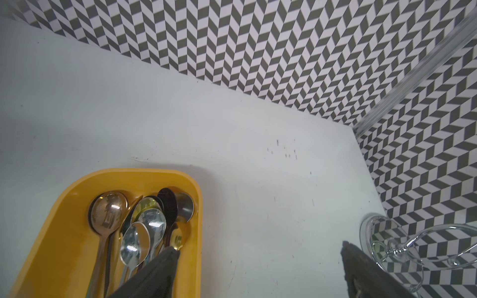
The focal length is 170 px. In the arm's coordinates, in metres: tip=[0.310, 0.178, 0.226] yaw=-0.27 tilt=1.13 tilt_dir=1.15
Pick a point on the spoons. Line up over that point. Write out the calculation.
Spoons: at (109, 211)
Spot straight below the gripper: (210, 274)
Offset right in the picture ≈ -0.160 m
Offset up in the picture ≈ 0.067 m
Picture right, in the arm's axes = (cos(yaw), sin(yaw)) = (cos(-0.27), sin(-0.27)) = (0.964, -0.267)
Picture up, in the arm's axes = (-sin(yaw), cos(yaw)) = (0.267, 0.964)
Move = offset right * picture right + offset up * picture up = -0.160 * (0.964, -0.267) + 0.067 * (0.267, 0.964) = (-0.136, 0.107) m
New position = tip + move = (0.310, 0.178) + (-0.136, 0.107) = (0.174, 0.285) m
Distance to move = sqrt((-0.136)^2 + 0.107^2) = 0.173 m
Lined up before the move (within 0.02 m)? 0.173 >= 0.02, so no
